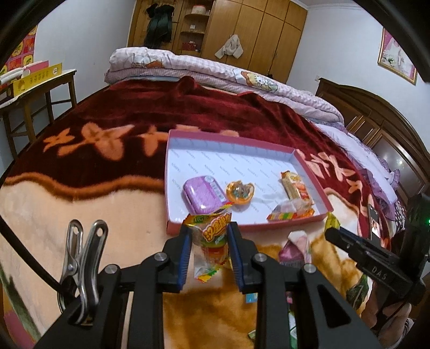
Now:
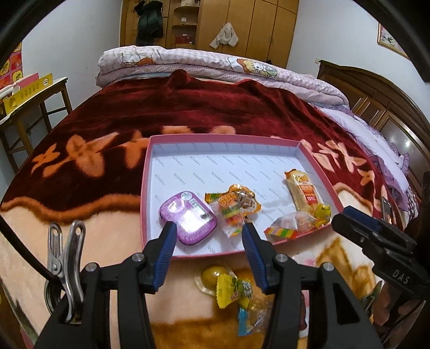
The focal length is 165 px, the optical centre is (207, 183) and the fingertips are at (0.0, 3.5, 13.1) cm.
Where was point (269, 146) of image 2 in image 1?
[268, 151]
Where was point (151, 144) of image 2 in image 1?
[169, 136]
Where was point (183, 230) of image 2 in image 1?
[201, 206]
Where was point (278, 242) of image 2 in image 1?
[280, 222]
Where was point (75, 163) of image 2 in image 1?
[94, 145]
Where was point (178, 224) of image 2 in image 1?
[197, 200]
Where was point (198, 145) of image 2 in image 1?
[209, 143]
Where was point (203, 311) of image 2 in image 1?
[214, 281]
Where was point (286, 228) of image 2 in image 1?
[286, 212]
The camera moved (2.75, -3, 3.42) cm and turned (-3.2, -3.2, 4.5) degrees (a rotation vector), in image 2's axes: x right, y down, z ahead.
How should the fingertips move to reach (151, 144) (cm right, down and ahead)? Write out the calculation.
Match in image 1: (169, 136)
Lens distortion: too large to triangulate
Depth by eye ≈ 22.6 cm
Right of the camera ≈ -8.3 cm
Down from the camera ≈ -5.8 cm
Offset = (right, down, depth) - fingertips = (-8.3, -5.8, 22.6) - (0.0, 3.5, 13.1) = (-8.3, -9.3, 9.5) cm
Between the fingers? no
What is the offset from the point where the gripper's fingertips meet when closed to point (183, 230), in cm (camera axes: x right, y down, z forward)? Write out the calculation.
Match in image 1: (201, 206)
Lens distortion: small
With the camera's turn undone = (201, 206) rotated by (3.2, 3.2, -4.5) degrees = (212, 197)
Shift in y = 197 - 230 = -33 px
Pixels from centre = 197 - 183 = 14 px
Depth = (focal length · move down - pixels from centre · move ahead) / shift = (165 · (-3) - 14 · 3.42) / (-33) = (-495 - 47.88) / (-33) = -542.88 / (-33) = 16.5 cm
Right of the camera ≈ -2.5 cm
Down from the camera ≈ 4.9 cm
Offset = (right, down, depth) - fingertips = (-2.5, 4.9, 16.5) - (0.0, 3.5, 13.1) = (-2.5, 1.4, 3.4) cm
Between the fingers? no
